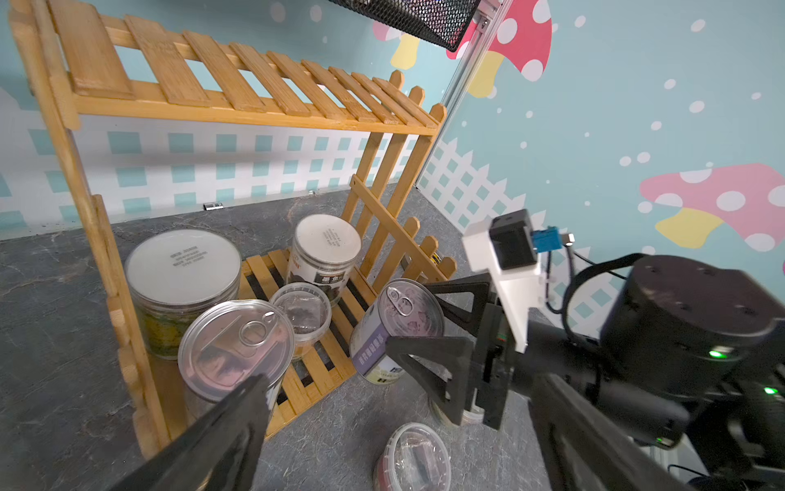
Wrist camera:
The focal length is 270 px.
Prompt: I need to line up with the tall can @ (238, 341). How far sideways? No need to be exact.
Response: 12 cm left

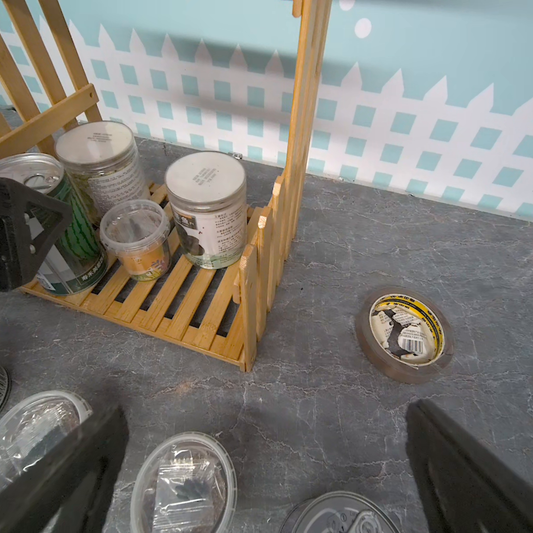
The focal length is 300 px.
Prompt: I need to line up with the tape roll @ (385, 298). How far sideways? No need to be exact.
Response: 14 cm right

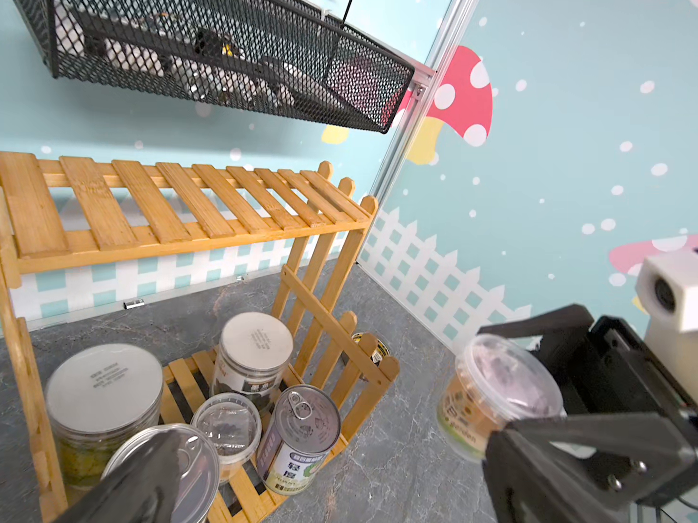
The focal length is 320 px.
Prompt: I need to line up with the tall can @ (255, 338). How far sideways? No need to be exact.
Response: 8 cm left

